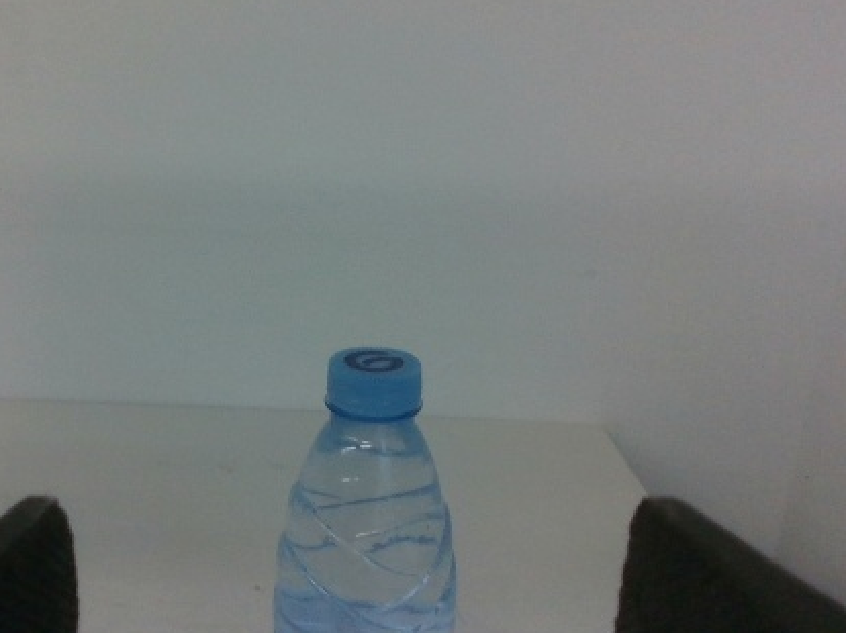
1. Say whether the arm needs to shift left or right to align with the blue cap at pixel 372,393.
Measured against the claw, the blue cap at pixel 372,393 lies right.
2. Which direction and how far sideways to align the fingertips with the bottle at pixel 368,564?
The sideways correction needed to align the end effector with the bottle at pixel 368,564 is 1.5cm to the right.
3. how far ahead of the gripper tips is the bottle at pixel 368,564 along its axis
The approach depth from the fingertips to the bottle at pixel 368,564 is about 15.4cm.
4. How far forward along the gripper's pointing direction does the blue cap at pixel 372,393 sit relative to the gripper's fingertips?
The forward offset of the blue cap at pixel 372,393 from the gripper's fingertips along the gripper's axis is 17.3cm.
